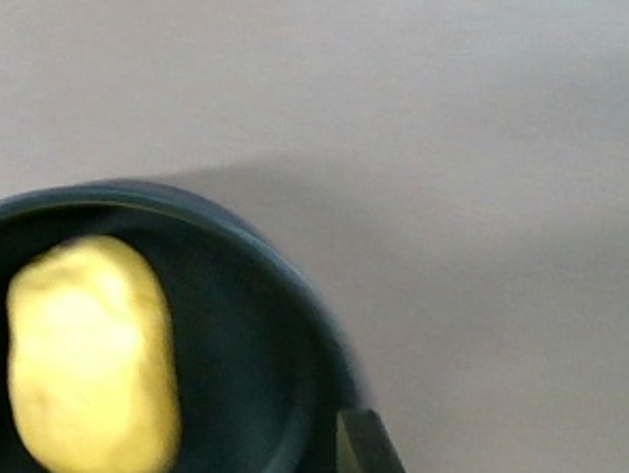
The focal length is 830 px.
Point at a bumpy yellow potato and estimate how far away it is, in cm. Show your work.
Position in the image: (90, 360)
Endpoints: (9, 375), (171, 360)
Apparent size = √((171 - 9)² + (375 - 360)²) = 163 px
Real size ≈ 5.9 cm
Depth = focal length × real size / apparent size = 830 × 5.9 / 163 = 30.0 cm
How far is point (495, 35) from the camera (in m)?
0.327
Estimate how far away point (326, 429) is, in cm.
32.1
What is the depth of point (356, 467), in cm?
13.2
